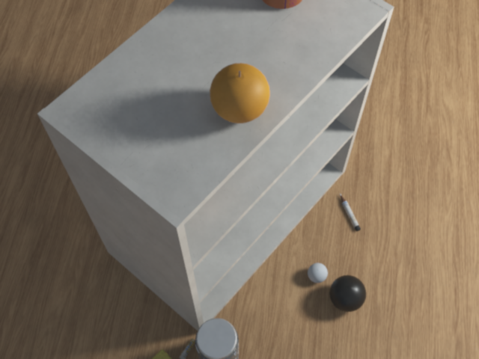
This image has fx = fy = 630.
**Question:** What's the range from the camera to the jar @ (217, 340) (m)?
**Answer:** 1.096

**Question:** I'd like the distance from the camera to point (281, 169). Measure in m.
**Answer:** 1.011

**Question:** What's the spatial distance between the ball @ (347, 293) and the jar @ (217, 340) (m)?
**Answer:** 0.273

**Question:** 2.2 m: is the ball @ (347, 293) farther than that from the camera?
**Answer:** No

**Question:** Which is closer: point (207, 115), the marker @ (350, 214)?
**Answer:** point (207, 115)

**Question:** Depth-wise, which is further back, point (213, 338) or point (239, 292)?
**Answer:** point (239, 292)

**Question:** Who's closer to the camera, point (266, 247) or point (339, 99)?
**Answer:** point (339, 99)

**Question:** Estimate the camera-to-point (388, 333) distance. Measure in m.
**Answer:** 1.235

